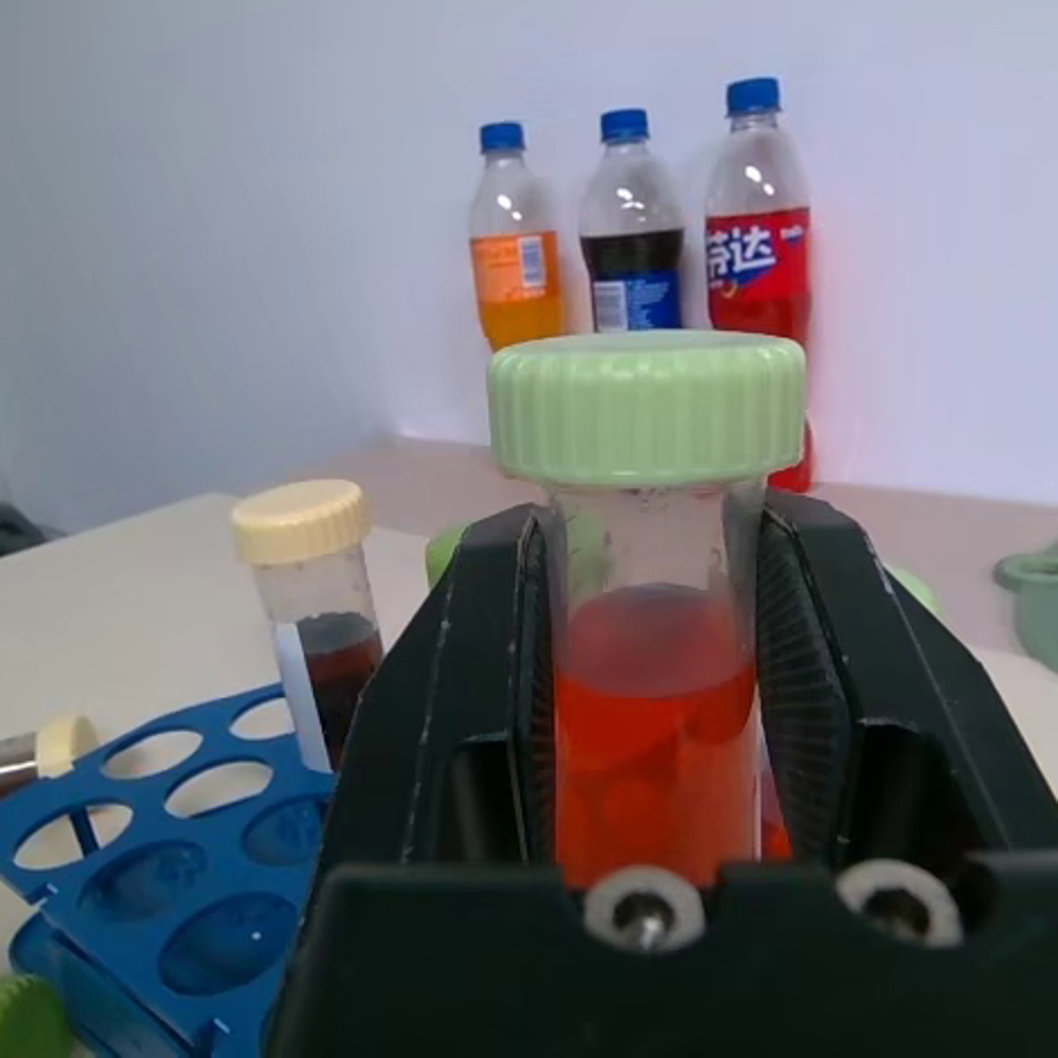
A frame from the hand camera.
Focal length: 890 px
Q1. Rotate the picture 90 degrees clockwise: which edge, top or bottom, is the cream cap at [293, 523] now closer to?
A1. top

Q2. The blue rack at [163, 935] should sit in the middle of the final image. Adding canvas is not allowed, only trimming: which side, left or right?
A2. right

